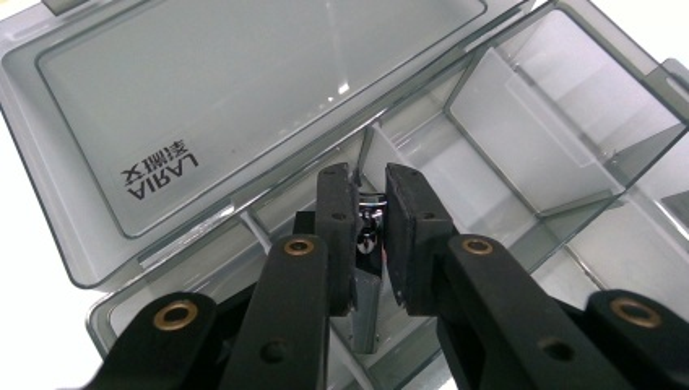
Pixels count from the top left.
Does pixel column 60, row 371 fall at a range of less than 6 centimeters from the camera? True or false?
false
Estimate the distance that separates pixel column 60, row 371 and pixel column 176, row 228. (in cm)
I'd say 7.1 centimeters.
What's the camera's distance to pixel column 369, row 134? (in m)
0.117 meters, roughly.
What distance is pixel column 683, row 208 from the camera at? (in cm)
Maybe 14.4 centimeters.
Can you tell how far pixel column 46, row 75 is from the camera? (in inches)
It's about 5.8 inches away.
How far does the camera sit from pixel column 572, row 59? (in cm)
About 14.3 centimeters.
